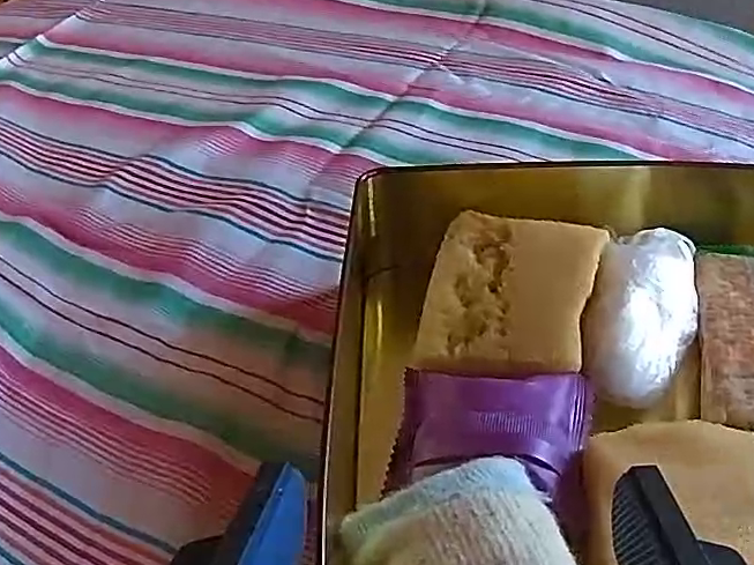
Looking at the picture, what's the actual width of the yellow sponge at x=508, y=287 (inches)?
2.2
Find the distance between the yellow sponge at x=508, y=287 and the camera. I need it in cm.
25.0
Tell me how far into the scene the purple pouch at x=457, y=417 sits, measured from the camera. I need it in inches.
8.5
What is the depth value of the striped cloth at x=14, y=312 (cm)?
26.7
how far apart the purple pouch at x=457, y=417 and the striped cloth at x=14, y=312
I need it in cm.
20.2
